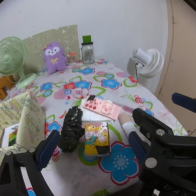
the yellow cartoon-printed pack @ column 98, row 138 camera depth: 17.1 cm
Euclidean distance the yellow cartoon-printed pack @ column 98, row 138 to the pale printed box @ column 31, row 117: 14.5 cm
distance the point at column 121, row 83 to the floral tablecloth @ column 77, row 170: 33.9 cm
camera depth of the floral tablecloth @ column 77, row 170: 13.8 cm
